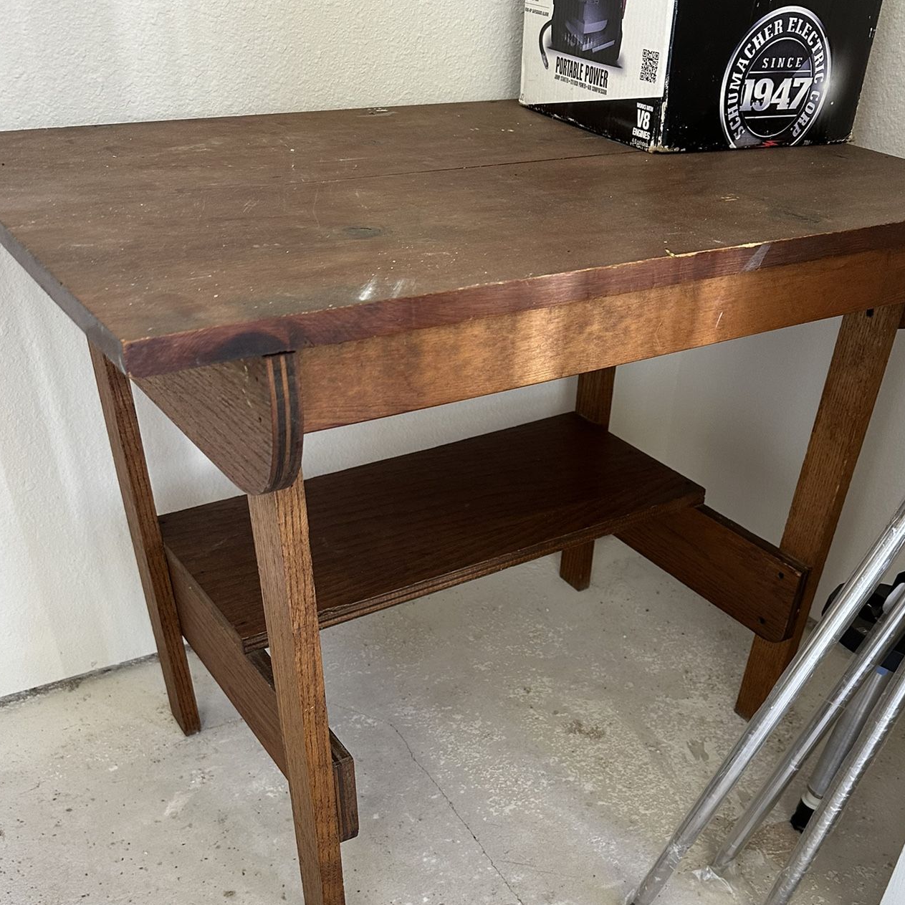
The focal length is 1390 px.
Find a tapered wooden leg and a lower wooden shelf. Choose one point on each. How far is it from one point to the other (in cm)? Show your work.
Tapered wooden leg: at (302, 709), depth ≈ 152.1 cm
Lower wooden shelf: at (430, 522), depth ≈ 188.9 cm
Gap across the image ≈ 26.9 cm
Depth gap = 188.9 - 152.1 = 36.8 cm
Total distance = √(gap across the image² + depth gap²) = √(26.9² + 36.8²) = 45.6 cm
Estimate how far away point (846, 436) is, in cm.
189.8
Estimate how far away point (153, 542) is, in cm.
184.5
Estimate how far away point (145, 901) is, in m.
1.813
